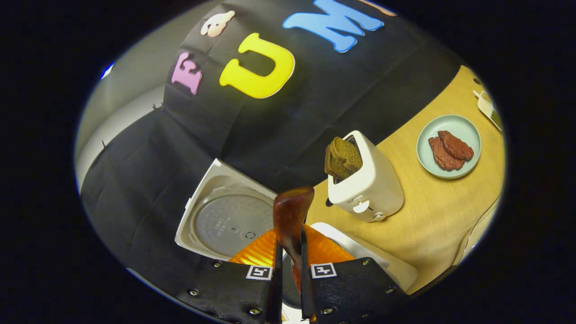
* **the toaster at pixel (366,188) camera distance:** 10 inches.
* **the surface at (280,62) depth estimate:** 17 inches.
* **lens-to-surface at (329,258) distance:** 3 inches.
